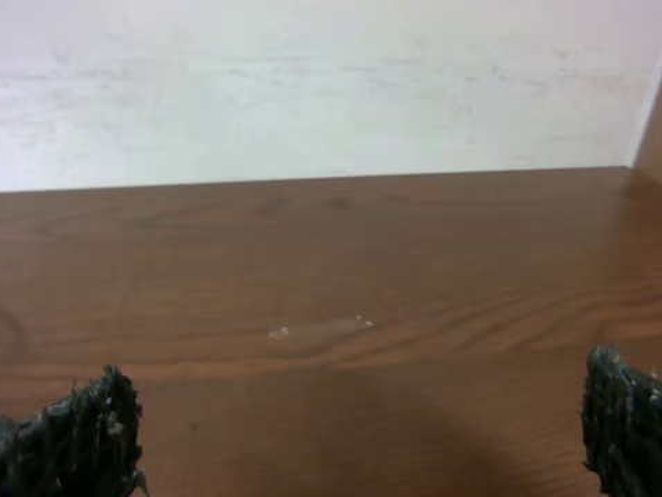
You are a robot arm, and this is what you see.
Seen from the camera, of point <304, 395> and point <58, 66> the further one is point <58, 66>.
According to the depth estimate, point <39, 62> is 511 millimeters from the camera.
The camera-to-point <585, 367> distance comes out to 318 millimeters.
